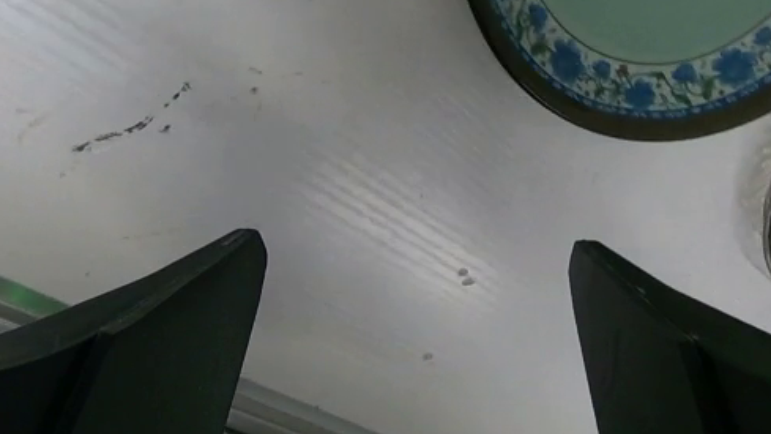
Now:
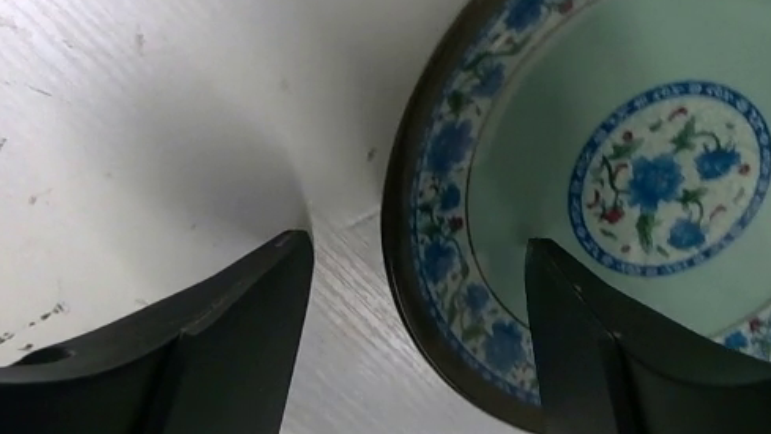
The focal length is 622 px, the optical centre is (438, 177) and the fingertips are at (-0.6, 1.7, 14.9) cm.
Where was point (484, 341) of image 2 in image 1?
[550, 56]
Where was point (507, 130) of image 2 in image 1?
out of view
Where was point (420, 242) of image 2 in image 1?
out of view
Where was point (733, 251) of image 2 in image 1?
out of view
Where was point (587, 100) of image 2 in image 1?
out of view
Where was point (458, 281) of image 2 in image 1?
[520, 0]
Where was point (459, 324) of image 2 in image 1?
[527, 40]
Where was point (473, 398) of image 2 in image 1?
[546, 103]
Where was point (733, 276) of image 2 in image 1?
out of view
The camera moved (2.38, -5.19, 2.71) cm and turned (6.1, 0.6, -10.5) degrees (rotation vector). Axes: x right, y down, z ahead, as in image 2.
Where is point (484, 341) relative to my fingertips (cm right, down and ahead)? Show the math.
Same point in image 1: (550, 56)
Lens distortion: small
Without the rotation = (550, 56) rotated by (-6.1, -0.6, 10.5) degrees = (556, 145)
Disparity in y = 145 - 341 = -196 px
Pixels from centre = 145 - 177 = -32 px
Depth = (focal length * move down - pixels from centre * move ahead) / disparity = (622 * (-5.19) - (-32) * 2.71) / (-196) = (-3228.18 - (-86.72)) / (-196) = -3141.46 / (-196) = 16.0 cm
Right of the camera = (x - centre x) * depth / focal length = (484 - 438) * 16.0 / 622 = 1.2 cm
Down from the camera = (y - centre y) * depth / focal length = (341 - 177) * 16.0 / 622 = 4.2 cm
From the fingertips = (right, down, depth) - fingertips = (1.2, 4.2, 16.0) - (-0.6, 1.7, 14.9) = (1.8, 2.5, 1.1) cm
Between the fingers? no
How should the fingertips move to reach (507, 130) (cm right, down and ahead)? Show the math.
Same point in image 1: out of view, so can't triangulate
Estimated depth ~ 14.1 cm
Right of the camera = (x - centre x) * depth / focal length = (507 - 438) * 14.1 / 622 = 1.6 cm
Down from the camera = (y - centre y) * depth / focal length = (130 - 177) * 14.1 / 622 = -1.1 cm
From the fingertips = (right, down, depth) - fingertips = (1.6, -1.1, 14.1) - (-0.6, 1.7, 14.9) = (2.2, -2.8, -0.8) cm
Between the fingers? no
